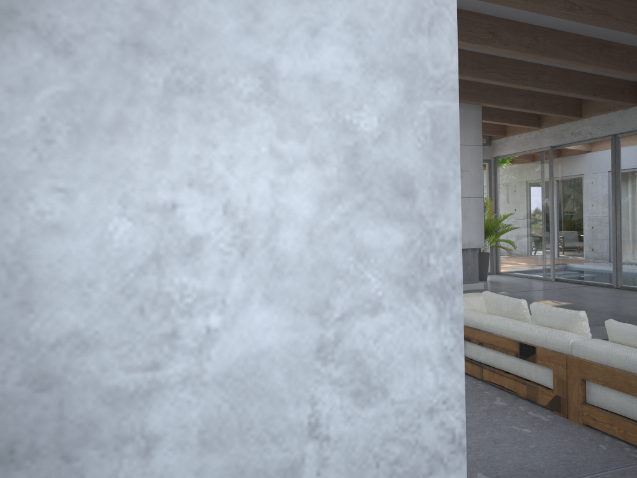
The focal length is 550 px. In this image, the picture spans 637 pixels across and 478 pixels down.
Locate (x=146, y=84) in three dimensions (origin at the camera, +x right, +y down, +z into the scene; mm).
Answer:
(-167, -150, 536)

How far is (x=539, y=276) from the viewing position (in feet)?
38.1

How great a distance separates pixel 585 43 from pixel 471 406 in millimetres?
5624

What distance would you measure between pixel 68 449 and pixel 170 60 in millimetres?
385

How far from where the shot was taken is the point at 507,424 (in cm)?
355

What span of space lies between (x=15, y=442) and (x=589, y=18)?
668cm

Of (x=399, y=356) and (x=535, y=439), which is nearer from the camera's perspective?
(x=399, y=356)

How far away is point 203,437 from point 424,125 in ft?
1.37

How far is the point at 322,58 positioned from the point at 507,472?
2861 millimetres

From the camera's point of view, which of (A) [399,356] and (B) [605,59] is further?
(B) [605,59]

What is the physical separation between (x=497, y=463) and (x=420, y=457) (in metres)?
2.67

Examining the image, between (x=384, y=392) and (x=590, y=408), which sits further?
(x=590, y=408)

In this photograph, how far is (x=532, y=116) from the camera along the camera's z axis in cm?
1123

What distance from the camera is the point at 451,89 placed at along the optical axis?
649 mm

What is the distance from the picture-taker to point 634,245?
9508 millimetres

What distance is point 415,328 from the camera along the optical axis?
0.64 metres

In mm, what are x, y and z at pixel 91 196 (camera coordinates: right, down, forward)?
(-215, -40, 521)

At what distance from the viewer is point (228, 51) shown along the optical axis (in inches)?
22.1

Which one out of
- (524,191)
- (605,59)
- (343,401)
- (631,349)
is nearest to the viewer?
(343,401)

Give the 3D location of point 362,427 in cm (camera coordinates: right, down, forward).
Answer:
(5, 21, 62)

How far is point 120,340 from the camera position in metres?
0.53

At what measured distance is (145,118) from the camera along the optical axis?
54 centimetres

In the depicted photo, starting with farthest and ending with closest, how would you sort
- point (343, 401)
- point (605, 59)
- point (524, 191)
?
point (524, 191)
point (605, 59)
point (343, 401)
